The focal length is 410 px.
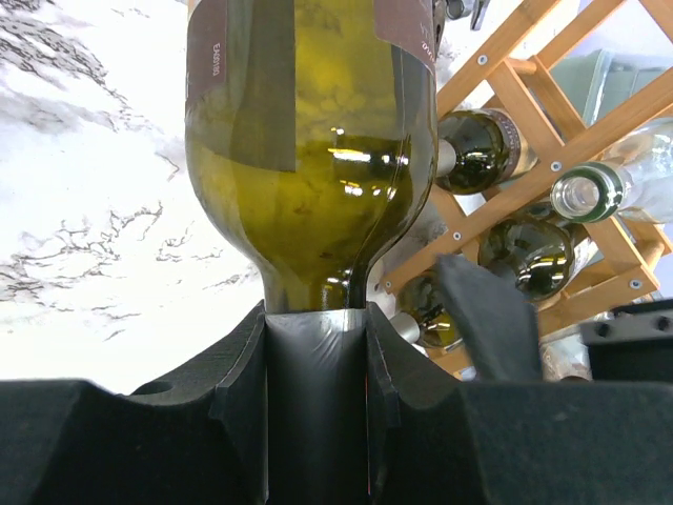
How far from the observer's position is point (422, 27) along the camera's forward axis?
4.47 inches

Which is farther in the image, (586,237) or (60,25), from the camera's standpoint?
(586,237)

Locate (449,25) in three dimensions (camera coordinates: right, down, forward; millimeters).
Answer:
(116, -245, 432)

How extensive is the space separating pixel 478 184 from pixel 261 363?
296 millimetres

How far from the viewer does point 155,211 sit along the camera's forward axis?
25.3cm

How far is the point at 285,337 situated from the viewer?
0.366ft

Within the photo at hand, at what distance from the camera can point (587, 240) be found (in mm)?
328

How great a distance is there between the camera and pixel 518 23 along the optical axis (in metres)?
0.31

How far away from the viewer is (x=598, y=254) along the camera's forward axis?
0.34 m

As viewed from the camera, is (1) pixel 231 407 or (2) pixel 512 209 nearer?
(1) pixel 231 407

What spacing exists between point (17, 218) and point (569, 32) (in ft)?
1.51

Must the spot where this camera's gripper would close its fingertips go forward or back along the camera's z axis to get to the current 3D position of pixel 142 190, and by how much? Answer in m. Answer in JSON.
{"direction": "forward", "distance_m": 0.095}

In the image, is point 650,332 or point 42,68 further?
point 42,68

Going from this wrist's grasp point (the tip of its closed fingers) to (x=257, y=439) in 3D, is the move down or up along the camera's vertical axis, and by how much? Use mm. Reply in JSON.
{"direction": "down", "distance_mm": 27}

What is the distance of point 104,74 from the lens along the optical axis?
21.3 cm

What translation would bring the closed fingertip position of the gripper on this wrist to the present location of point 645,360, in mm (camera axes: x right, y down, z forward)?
(132, 23, 18)

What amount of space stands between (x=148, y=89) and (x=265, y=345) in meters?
0.19

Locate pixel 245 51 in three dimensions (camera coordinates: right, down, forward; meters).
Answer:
(-0.023, -0.049, 0.098)

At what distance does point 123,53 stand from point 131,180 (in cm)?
6.7

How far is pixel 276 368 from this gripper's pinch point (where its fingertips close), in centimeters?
4.0

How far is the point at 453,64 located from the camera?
45.9 cm

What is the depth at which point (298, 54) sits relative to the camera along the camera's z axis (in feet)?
0.32

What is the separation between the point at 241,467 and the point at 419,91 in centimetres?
10.1

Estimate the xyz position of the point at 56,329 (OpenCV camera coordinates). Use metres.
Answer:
(-0.160, 0.041, 0.230)

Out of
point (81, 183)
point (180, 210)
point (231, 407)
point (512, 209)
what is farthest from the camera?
point (512, 209)

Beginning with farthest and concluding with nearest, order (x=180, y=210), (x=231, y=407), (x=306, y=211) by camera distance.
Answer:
(x=180, y=210) > (x=306, y=211) > (x=231, y=407)

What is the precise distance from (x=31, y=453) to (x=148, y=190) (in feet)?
0.78
